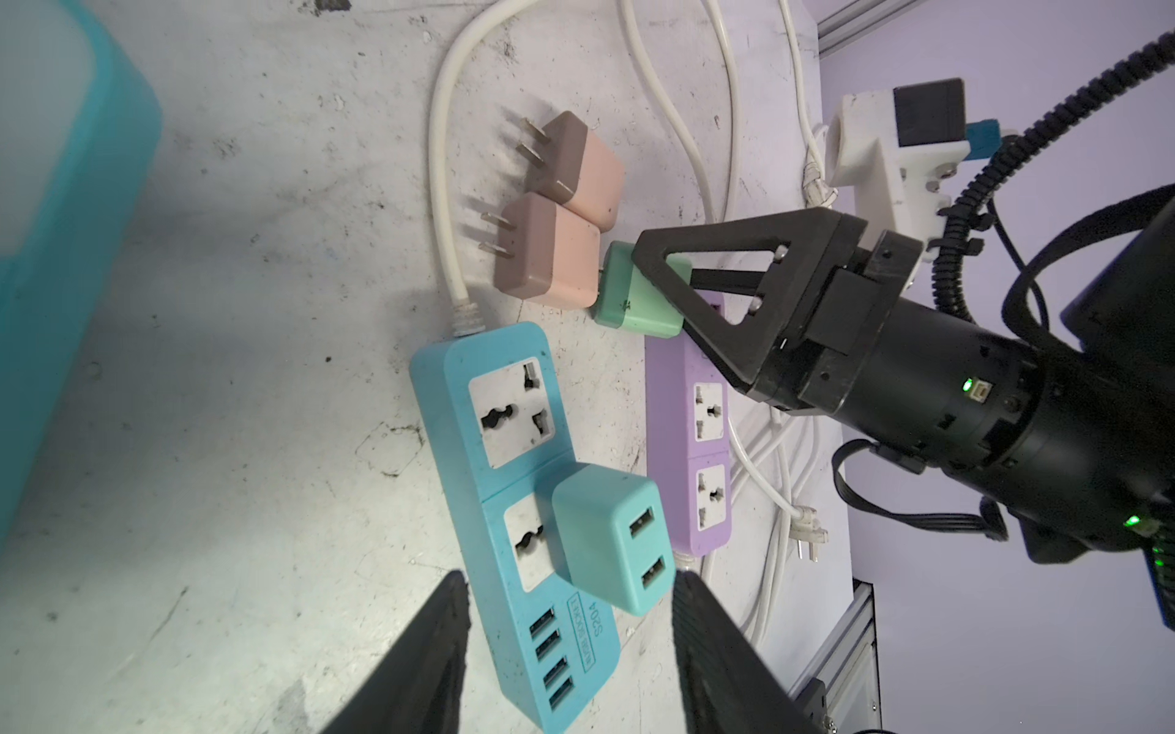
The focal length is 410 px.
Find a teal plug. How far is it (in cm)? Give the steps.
Pixel: (606, 503)
Edges: (563, 550), (666, 528)
Size in pixels = √((666 − 563)² + (550 − 528)²) = 105 px
Real size ≈ 3.9 cm
Distance from the camera = focal length × real size ÷ size in pixels = 410 × 3.9 ÷ 105 = 15.2 cm
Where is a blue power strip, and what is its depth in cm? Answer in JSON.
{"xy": [548, 625], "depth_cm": 17.2}
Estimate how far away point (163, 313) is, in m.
0.122
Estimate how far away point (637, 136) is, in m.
0.279
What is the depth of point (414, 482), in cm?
16.8
